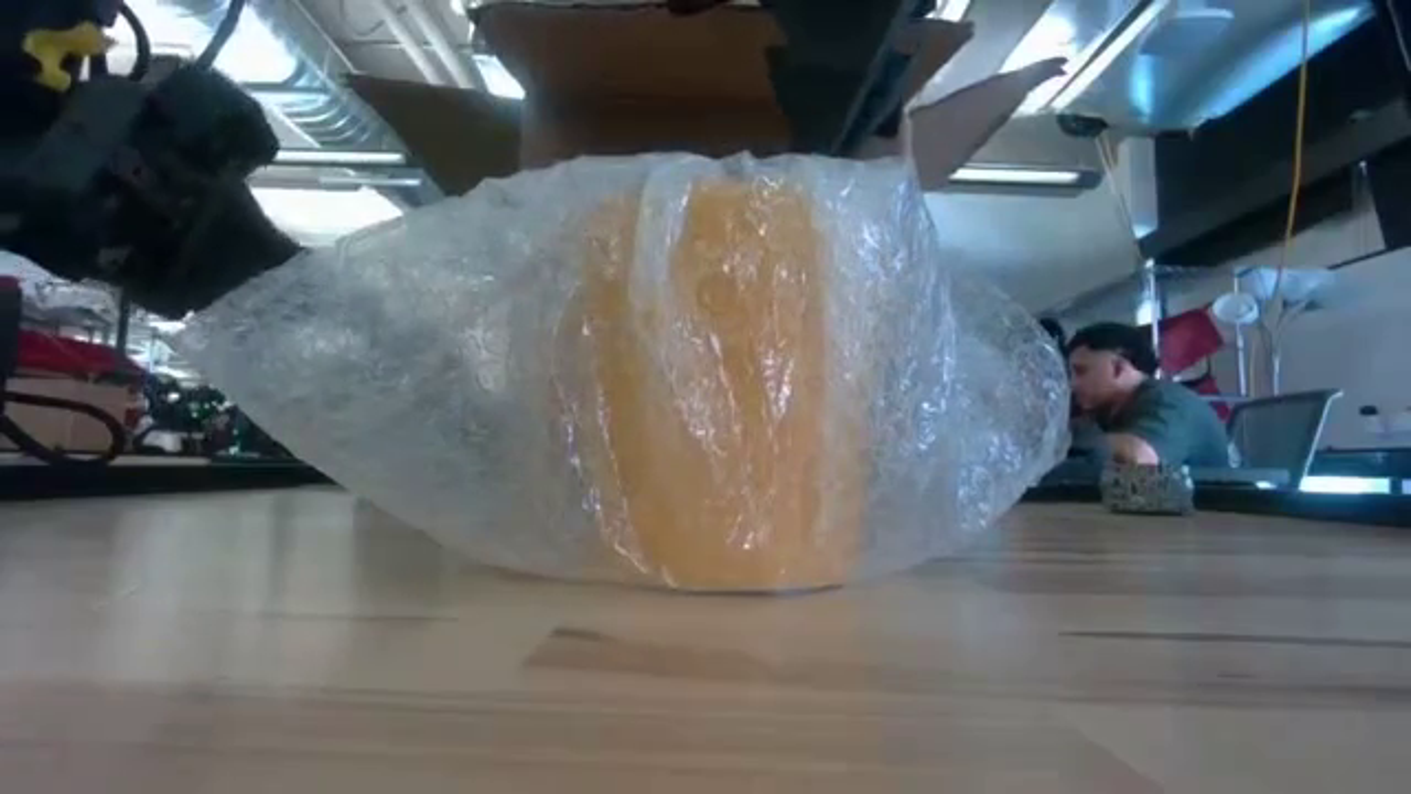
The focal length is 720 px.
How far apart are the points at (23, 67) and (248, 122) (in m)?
0.082
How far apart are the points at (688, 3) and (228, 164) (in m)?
0.243
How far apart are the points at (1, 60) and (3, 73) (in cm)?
0.5
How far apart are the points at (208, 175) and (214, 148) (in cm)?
1.6
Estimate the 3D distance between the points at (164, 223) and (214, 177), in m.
0.067
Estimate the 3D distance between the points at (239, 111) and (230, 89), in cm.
1.0
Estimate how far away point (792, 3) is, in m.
0.246
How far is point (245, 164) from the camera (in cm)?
37.2
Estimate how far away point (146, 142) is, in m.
0.291
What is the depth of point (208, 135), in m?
0.337
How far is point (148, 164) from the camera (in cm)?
31.7
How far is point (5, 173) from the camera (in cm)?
30.3
